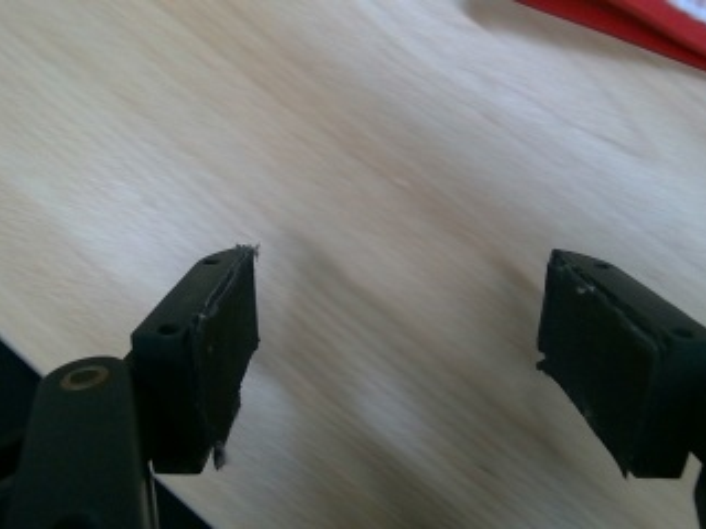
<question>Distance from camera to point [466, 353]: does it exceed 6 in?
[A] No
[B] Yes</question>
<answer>A</answer>
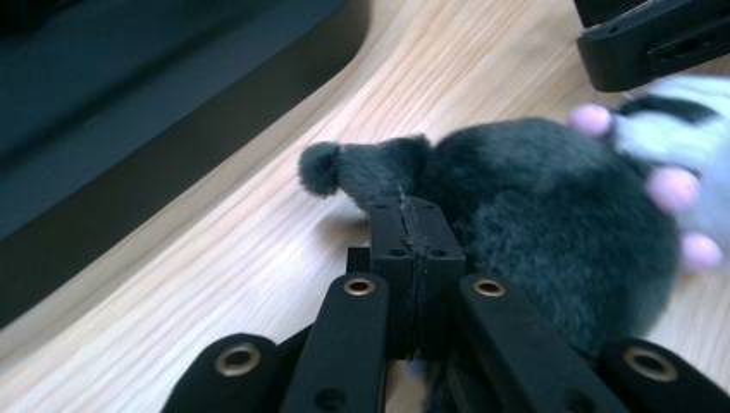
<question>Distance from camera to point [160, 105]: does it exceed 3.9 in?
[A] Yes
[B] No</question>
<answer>A</answer>
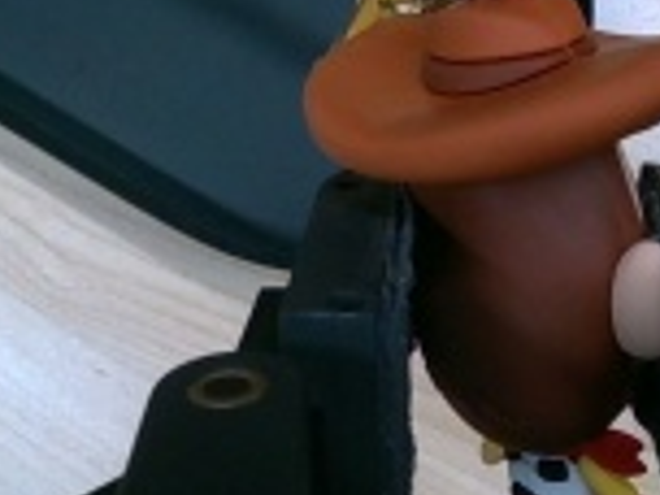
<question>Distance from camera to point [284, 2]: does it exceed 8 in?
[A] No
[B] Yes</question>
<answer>B</answer>
